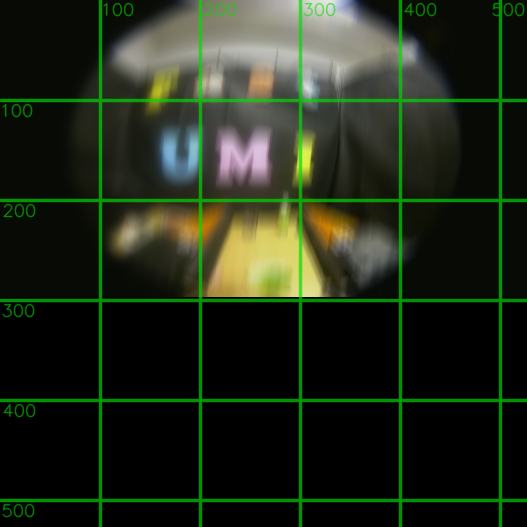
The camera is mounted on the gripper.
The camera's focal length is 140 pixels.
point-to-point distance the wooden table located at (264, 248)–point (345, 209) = 71 centimeters
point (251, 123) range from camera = 87 centimeters
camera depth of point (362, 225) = 58 centimeters
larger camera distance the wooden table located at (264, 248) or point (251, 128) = point (251, 128)
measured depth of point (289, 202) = 86 centimeters
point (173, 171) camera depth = 76 centimeters
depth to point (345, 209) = 79 centimeters
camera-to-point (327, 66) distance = 111 centimeters
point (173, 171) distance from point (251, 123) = 65 centimeters
